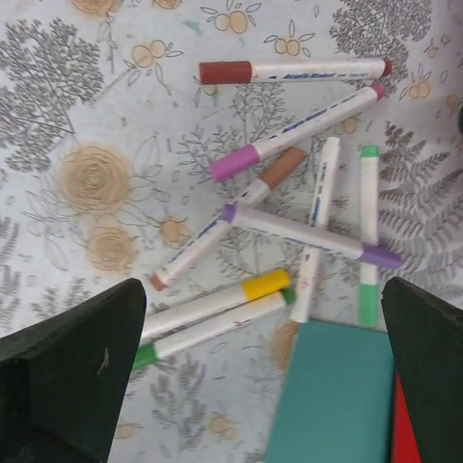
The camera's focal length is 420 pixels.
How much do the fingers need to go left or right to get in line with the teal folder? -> It comes to 2.0 inches right.
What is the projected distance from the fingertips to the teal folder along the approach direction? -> 0.4 inches in the pointing direction.
